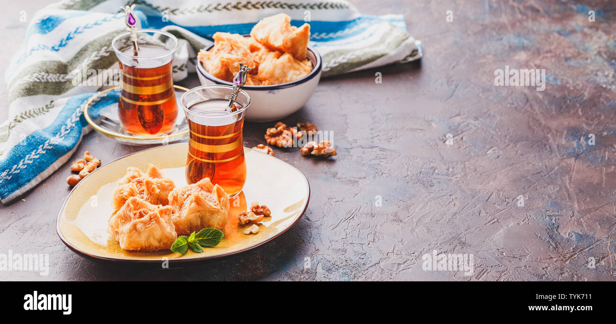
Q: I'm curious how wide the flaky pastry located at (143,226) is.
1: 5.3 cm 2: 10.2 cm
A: 1
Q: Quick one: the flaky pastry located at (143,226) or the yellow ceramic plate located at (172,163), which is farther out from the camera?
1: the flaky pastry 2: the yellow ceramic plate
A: 2
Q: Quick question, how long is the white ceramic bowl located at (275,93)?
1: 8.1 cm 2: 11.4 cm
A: 2
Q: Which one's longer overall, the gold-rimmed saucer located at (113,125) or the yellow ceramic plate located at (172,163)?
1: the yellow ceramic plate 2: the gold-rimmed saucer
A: 1
